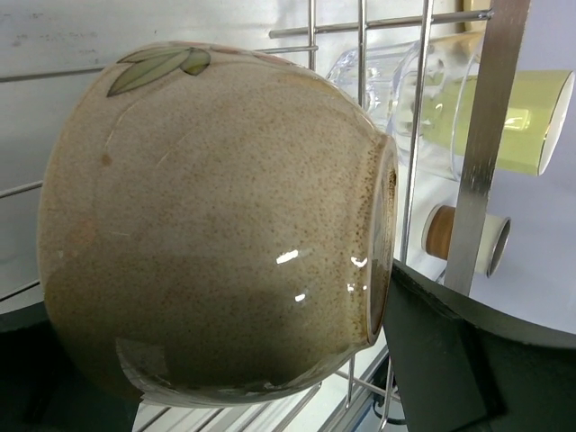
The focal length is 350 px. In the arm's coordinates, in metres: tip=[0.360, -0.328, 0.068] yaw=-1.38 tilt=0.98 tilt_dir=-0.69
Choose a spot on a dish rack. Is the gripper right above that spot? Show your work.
Dish rack: pixel (505, 20)
Where the gripper would land: (197, 230)
Error right in the picture ≈ 0.065 m
Error up in the picture ≈ 0.093 m
Picture right, in the arm's axes = (cos(yaw), sin(yaw)) = (cos(-1.38), sin(-1.38)) = (0.190, -0.982)
Picture up, in the arm's axes = (-sin(yaw), cos(yaw)) = (0.982, 0.190)
Move = error right · picture right + error up · picture up = 0.065 · (0.190, -0.982) + 0.093 · (0.982, 0.190) = (0.104, -0.046) m
Goal = tip + move = (0.360, -0.328) + (0.104, -0.046) = (0.464, -0.374) m
Distance to move = √(0.104² + (-0.046)²) = 0.114 m
Lined up (within 0.02 m)? 0.114 ≥ 0.02, so no
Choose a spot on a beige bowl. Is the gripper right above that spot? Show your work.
Beige bowl: pixel (219, 202)
Where the gripper would land: (197, 230)
Error right in the picture ≈ -0.059 m, ignoring height (the point only appears right of the landing spot because of the viewpoint)
Error up in the picture ≈ 0.046 m
Picture right, in the arm's axes = (cos(yaw), sin(yaw)) = (cos(-1.38), sin(-1.38)) = (0.190, -0.982)
Picture up, in the arm's axes = (-sin(yaw), cos(yaw)) = (0.982, 0.190)
Move = error right · picture right + error up · picture up = -0.059 · (0.190, -0.982) + 0.046 · (0.982, 0.190) = (0.034, 0.067) m
Goal = tip + move = (0.360, -0.328) + (0.034, 0.067) = (0.394, -0.261) m
Distance to move = √(0.034² + 0.067²) = 0.075 m
Lined up (within 0.02 m)? 0.075 ≥ 0.02, so no
